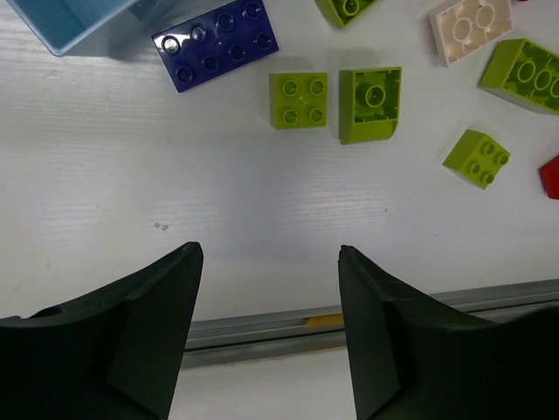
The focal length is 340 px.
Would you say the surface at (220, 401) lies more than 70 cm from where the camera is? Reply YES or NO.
NO.
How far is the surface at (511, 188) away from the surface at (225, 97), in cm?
About 24.6 cm.
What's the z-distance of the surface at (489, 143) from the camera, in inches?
About 9.4 in.
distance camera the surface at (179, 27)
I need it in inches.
About 7.1 in.
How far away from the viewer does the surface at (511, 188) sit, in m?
About 0.286 m.
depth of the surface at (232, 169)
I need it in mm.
About 226 mm.
